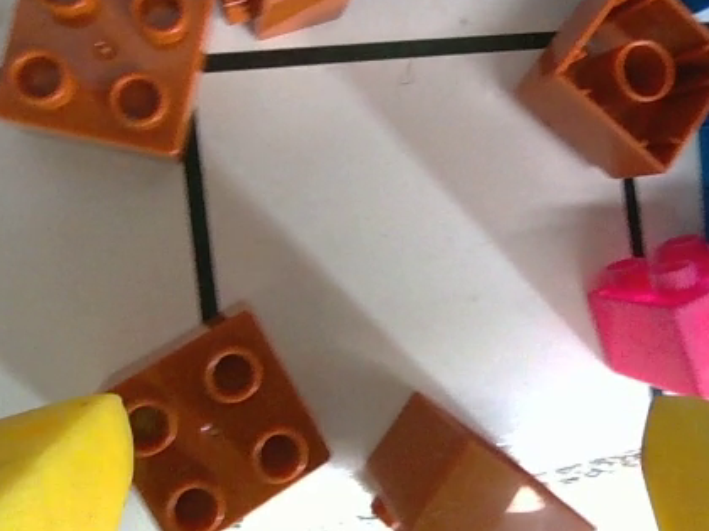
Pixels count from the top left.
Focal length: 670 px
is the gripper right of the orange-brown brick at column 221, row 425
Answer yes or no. yes
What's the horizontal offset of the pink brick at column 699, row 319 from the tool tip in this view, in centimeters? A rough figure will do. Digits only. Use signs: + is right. +6
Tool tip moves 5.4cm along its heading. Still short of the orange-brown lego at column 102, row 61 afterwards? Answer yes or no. no
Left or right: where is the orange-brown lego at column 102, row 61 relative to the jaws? left
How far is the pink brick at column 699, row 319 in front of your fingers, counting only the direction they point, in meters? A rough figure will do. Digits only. 0.03
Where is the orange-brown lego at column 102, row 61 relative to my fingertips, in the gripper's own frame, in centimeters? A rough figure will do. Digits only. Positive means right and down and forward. (-5, -4, +4)
